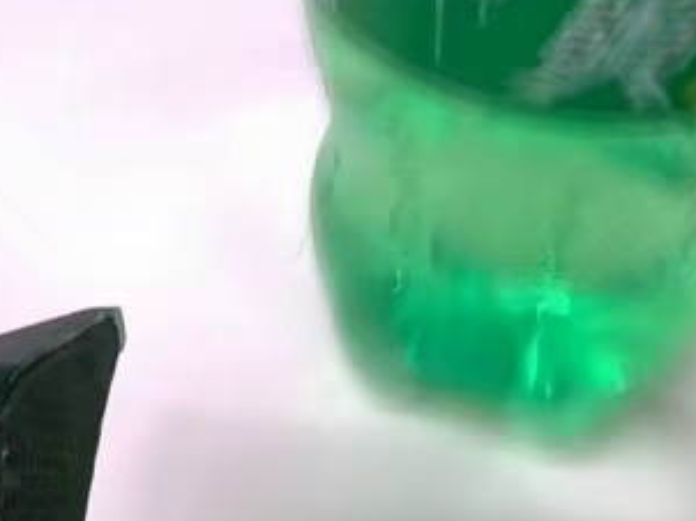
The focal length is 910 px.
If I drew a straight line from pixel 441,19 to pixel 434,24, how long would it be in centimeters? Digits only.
0.1
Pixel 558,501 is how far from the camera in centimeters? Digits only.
13.4
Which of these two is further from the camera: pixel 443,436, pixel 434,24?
pixel 443,436
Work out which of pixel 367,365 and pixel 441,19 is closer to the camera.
pixel 441,19
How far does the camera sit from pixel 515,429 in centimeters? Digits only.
14.2
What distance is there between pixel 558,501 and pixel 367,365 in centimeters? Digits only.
3.7
